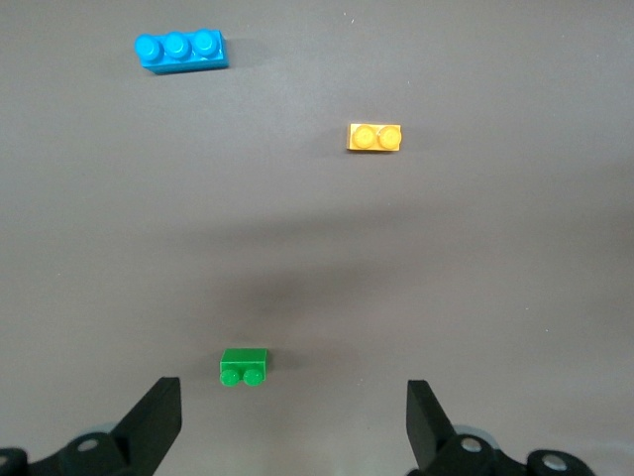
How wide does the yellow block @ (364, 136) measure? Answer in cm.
3.0
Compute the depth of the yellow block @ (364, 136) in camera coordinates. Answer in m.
0.459
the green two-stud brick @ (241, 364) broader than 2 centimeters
yep
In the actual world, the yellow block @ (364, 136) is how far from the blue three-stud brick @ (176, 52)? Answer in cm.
22.8
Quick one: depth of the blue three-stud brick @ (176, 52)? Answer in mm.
416
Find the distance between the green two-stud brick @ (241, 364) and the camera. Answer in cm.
54.3
